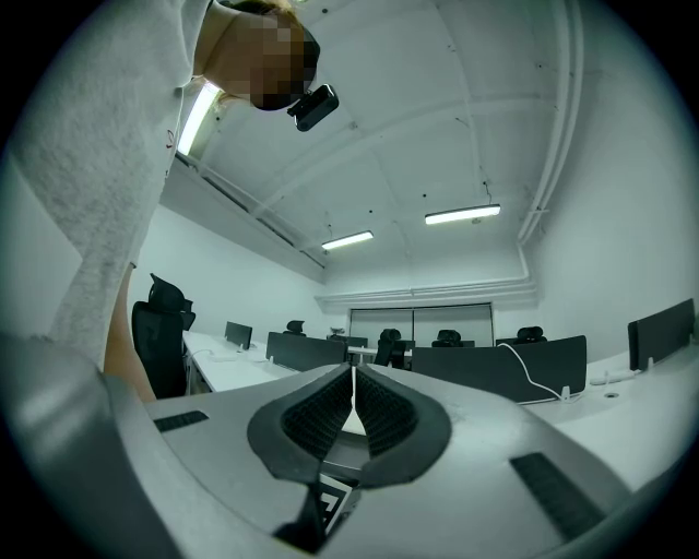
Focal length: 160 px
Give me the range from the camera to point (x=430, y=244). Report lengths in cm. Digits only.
369.0

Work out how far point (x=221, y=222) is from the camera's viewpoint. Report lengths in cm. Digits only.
270.5

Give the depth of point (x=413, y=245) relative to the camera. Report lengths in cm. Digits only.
387.7

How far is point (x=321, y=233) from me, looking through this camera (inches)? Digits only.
158.0

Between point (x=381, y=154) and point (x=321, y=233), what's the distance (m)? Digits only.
2.380

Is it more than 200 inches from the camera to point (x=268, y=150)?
no

